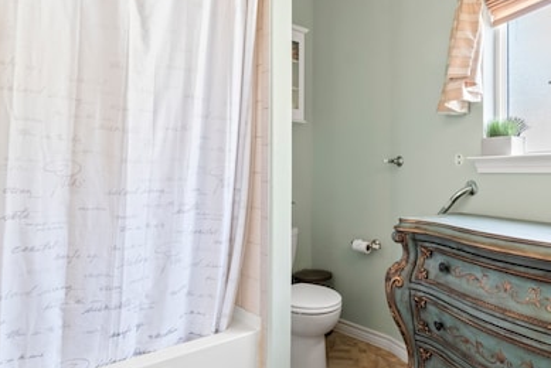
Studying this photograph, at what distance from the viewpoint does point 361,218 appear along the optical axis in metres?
2.45

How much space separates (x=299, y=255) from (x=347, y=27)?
162cm

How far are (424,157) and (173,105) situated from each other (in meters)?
1.35

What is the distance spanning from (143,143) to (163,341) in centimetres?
74

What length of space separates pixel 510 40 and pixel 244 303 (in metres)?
1.77

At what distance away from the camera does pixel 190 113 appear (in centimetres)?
149

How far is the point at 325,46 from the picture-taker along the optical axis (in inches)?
106

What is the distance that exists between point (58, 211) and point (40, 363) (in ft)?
1.55

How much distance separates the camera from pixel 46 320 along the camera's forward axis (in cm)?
125

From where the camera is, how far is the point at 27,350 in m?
1.23

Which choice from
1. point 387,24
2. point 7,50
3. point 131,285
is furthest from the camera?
point 387,24

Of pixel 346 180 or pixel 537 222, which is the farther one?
pixel 346 180

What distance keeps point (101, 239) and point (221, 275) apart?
0.48m

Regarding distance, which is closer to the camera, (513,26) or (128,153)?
(128,153)

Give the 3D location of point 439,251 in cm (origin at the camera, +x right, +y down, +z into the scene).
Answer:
(60, 24, 135)

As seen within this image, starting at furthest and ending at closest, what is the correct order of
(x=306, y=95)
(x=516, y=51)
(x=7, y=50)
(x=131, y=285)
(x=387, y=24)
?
(x=306, y=95), (x=387, y=24), (x=516, y=51), (x=131, y=285), (x=7, y=50)

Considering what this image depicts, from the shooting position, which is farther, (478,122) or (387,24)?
(387,24)

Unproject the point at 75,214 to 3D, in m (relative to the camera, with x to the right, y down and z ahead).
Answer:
(-0.64, 0.10, 1.29)

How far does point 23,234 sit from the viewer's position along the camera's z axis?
1196 millimetres

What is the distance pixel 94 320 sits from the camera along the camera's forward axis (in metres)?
1.34

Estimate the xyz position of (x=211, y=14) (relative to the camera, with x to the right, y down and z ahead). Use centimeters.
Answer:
(-25, -67, 152)

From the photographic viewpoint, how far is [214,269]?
1577 mm

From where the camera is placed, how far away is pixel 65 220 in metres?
1.26
